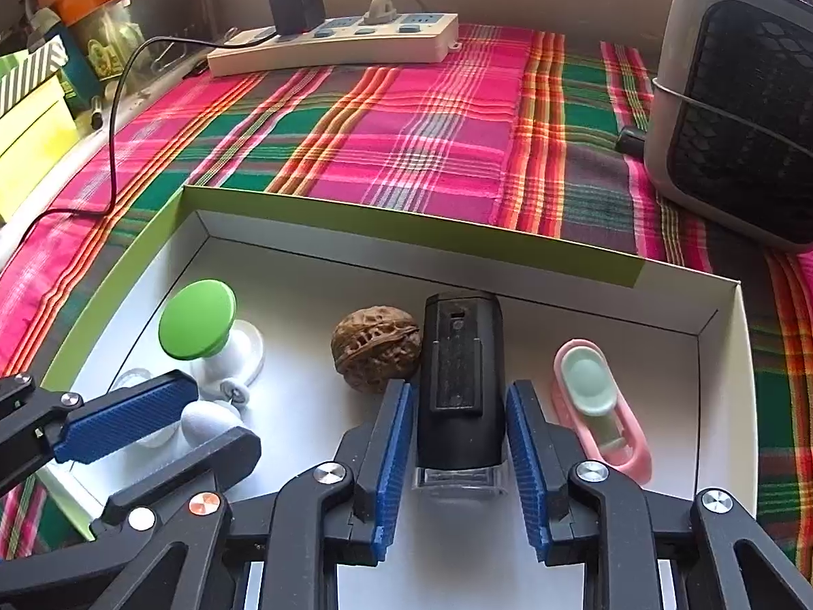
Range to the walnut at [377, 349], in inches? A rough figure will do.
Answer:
~5 inches
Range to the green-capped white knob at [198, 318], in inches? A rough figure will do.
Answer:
~5 inches
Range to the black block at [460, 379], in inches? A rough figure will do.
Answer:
~5 inches
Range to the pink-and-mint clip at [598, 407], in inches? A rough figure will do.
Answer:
~4 inches
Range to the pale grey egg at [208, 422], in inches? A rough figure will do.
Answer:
~4 inches
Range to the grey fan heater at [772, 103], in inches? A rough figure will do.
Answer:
~5 inches
